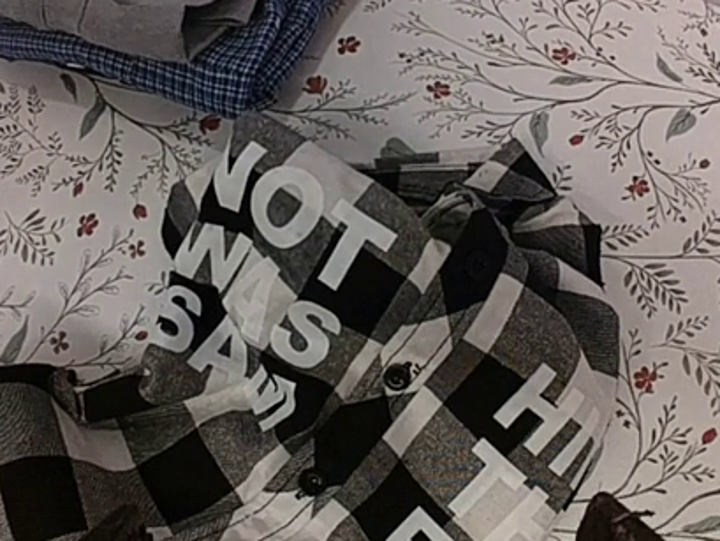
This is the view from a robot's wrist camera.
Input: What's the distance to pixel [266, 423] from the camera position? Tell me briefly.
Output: In camera coordinates, pixel [266, 423] has a depth of 27.5 cm.
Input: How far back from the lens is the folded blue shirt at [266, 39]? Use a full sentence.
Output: Relative to the camera, the folded blue shirt at [266, 39] sits at a depth of 31.9 cm.
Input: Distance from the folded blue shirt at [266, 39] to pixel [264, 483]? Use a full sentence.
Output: The actual distance between pixel [264, 483] and the folded blue shirt at [266, 39] is close to 23.4 cm.
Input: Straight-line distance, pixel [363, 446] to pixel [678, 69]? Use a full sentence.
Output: Measured point to point, pixel [363, 446] and pixel [678, 69] are 31.5 cm apart.
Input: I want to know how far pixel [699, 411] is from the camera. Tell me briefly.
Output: Pixel [699, 411] lies at roughly 27.3 cm from the camera.
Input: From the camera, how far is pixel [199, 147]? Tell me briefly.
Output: Along the camera's viewing axis, pixel [199, 147] is 37.3 cm out.
